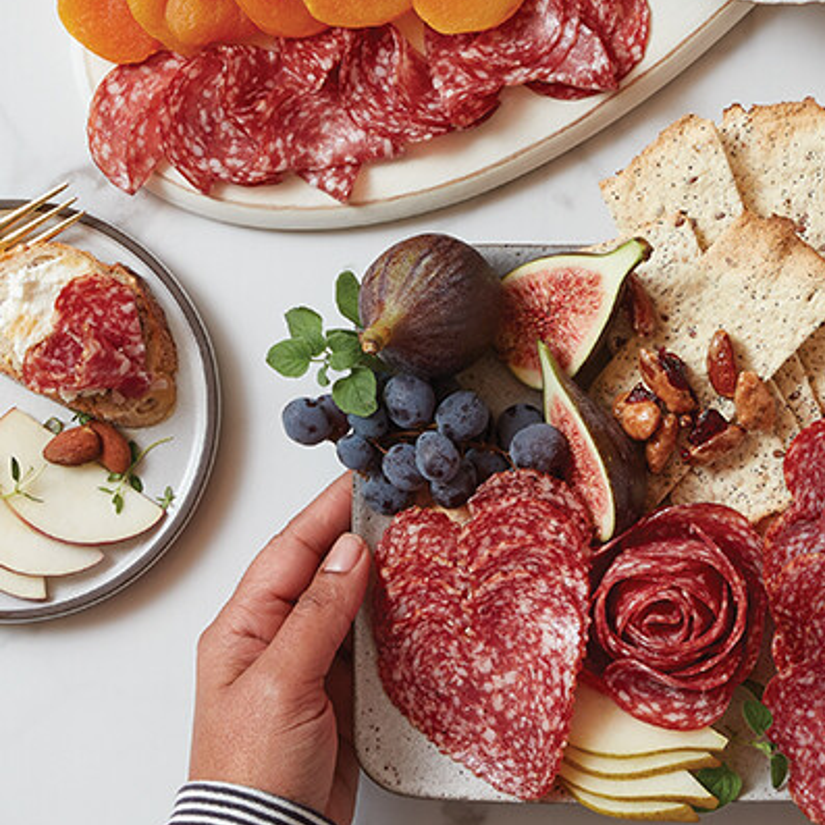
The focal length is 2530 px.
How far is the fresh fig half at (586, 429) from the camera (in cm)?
91.5
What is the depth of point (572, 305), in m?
0.93
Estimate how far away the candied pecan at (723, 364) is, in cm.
92.1
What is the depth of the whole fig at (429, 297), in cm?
91.8
